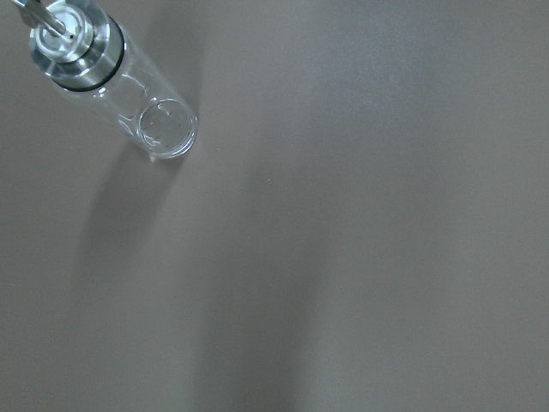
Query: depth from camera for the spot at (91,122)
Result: 400 mm.
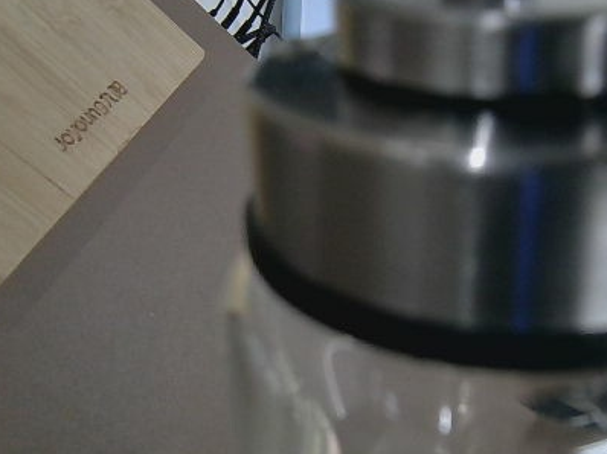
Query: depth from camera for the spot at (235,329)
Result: 415 mm.
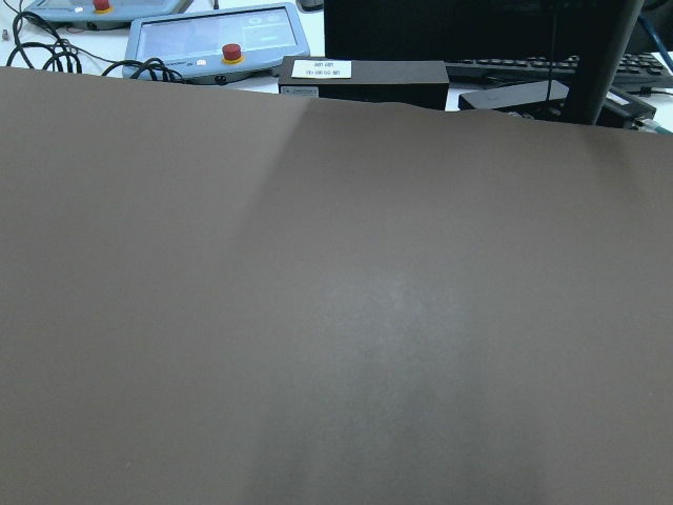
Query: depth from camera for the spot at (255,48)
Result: 796 mm.
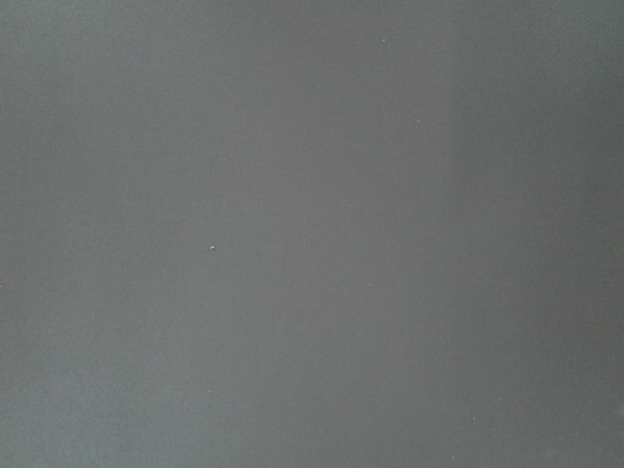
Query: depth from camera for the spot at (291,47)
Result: 346 mm.
